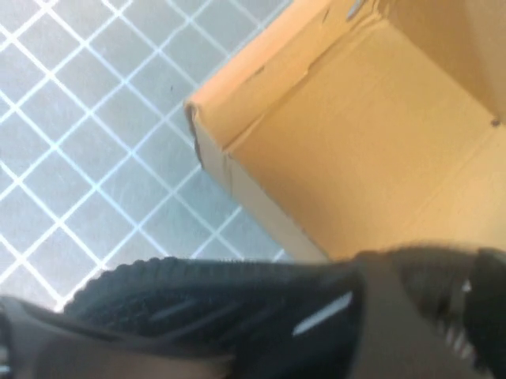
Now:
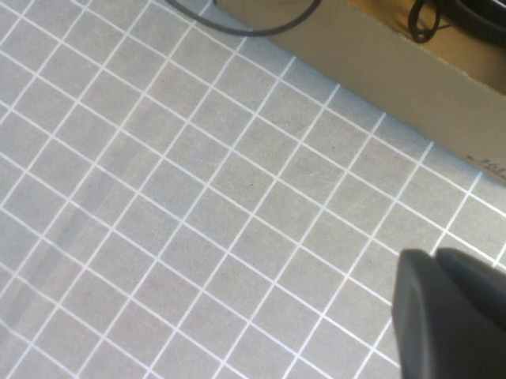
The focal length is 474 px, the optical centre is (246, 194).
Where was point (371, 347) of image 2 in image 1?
out of view
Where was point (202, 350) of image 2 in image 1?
out of view
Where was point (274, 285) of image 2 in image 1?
out of view
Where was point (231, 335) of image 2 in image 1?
out of view
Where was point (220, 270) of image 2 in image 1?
out of view
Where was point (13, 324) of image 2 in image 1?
out of view
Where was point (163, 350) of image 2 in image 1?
out of view
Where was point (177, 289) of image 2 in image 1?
out of view
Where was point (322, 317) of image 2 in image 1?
out of view
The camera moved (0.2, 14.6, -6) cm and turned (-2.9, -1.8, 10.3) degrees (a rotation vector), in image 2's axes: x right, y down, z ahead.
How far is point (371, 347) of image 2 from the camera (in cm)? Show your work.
Match in image 1: out of view, so can't triangulate
Estimated depth ≈ 39.6 cm
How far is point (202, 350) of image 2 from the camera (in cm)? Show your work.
Match in image 1: out of view, so can't triangulate
Estimated depth ≈ 40.2 cm
